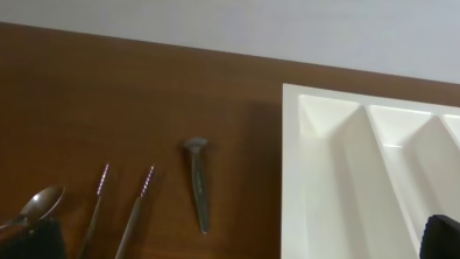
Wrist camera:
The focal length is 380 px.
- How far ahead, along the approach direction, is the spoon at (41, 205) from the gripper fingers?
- 165 mm
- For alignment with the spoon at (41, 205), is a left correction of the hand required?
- Yes
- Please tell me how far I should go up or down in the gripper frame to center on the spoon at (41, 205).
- Down: 135 mm
